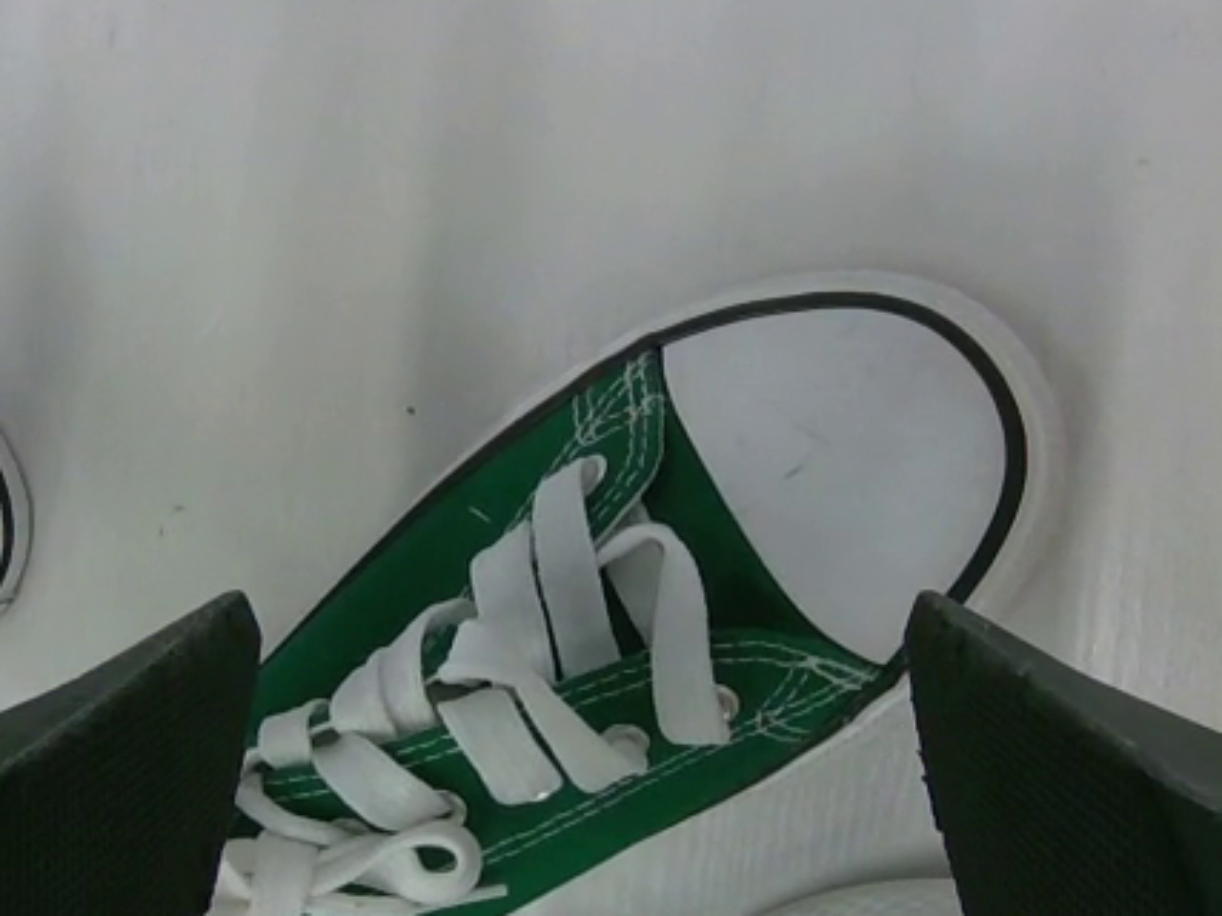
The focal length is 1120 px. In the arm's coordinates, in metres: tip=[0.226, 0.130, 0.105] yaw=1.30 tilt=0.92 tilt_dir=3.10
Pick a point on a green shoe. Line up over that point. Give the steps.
Green shoe: at (625, 634)
Spot straight below the gripper: (650, 591)
Offset right in the picture ≈ -0.006 m
Offset up in the picture ≈ -0.008 m
Picture right, in the arm's axes = (cos(yaw), sin(yaw)) = (cos(1.30), sin(1.30)) = (0.267, 0.964)
Picture up, in the arm's axes = (-sin(yaw), cos(yaw)) = (-0.964, 0.267)
Move = offset right * picture right + offset up * picture up = -0.006 * (0.267, 0.964) + (-0.008) * (-0.964, 0.267) = (0.006, -0.008) m
New position = tip + move = (0.226, 0.130) + (0.006, -0.008) = (0.232, 0.122) m
Length of the move = sqrt(0.006^2 + (-0.008)^2) = 0.010 m
Already lined up (within 0.02 m)? 0.010 < 0.02, so yes
